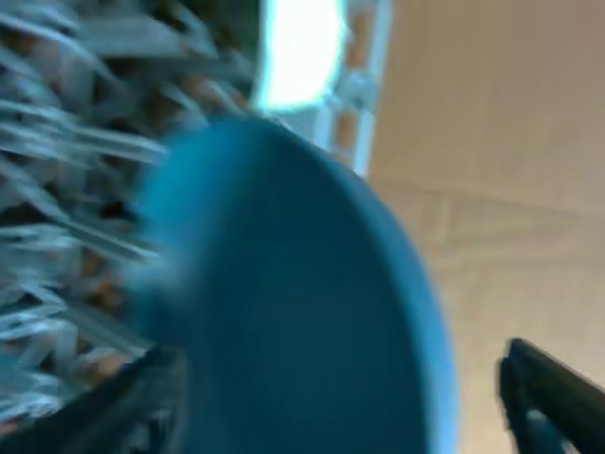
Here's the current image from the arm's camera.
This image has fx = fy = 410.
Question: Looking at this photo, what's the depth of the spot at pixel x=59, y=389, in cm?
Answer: 26.7 cm

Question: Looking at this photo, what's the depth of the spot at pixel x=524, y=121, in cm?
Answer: 42.6 cm

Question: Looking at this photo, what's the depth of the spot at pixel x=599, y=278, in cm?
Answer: 40.2 cm

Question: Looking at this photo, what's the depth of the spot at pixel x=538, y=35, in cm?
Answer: 41.2 cm

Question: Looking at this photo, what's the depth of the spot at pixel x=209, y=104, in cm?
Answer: 31.2 cm

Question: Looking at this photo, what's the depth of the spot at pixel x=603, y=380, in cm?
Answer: 41.0 cm

